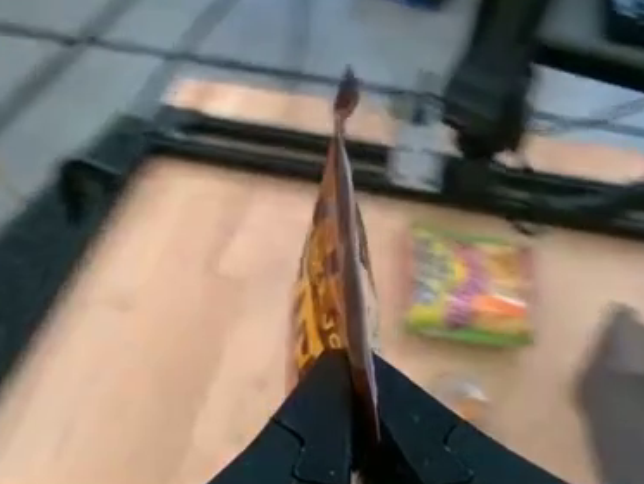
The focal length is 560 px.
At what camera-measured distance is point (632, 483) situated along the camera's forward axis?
0.404 meters

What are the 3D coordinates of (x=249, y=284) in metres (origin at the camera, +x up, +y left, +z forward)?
(-0.041, 0.070, 0.533)

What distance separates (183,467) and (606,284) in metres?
0.446

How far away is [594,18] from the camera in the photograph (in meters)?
0.859

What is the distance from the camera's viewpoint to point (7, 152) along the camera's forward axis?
1987 mm

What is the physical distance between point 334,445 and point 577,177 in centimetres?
67.9

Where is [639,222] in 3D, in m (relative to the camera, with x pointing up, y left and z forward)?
(0.021, -0.344, 0.626)

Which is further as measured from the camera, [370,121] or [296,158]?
[370,121]

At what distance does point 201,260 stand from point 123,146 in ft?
0.606

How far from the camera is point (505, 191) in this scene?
64.5cm

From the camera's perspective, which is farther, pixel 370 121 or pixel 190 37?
pixel 190 37

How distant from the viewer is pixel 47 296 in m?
0.485

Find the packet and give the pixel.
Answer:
(328, 282)

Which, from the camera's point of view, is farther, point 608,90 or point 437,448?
point 608,90

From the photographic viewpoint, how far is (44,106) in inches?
87.67

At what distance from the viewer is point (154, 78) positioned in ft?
8.028

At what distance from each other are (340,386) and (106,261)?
0.497 m

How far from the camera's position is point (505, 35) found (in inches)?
21.61
